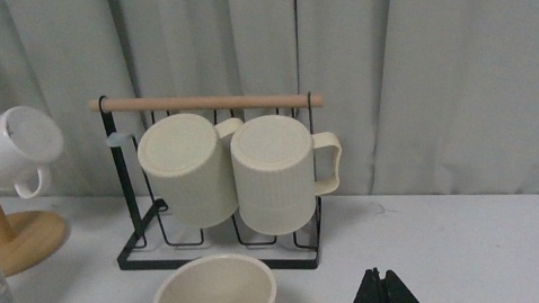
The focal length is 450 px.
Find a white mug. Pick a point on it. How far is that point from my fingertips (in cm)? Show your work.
Where the fingertips would meet: pixel (360, 278), depth: about 10.0 cm
White mug: pixel (273, 146), depth: about 40.8 cm
Ahead = object depth - fingertip depth = 40.8 - 10.0 = 30.8 cm
Right of the fingertips: about -5.5 cm
Down from the fingertips: about -5.0 cm
Distance = sqrt(ahead^2 + right^2 + down^2) = sqrt(30.8^2 + (-5.5)^2 + (-5.0)^2) = 31.7 cm
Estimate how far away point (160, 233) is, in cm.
54.8
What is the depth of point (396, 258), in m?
0.508
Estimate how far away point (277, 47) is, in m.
0.490
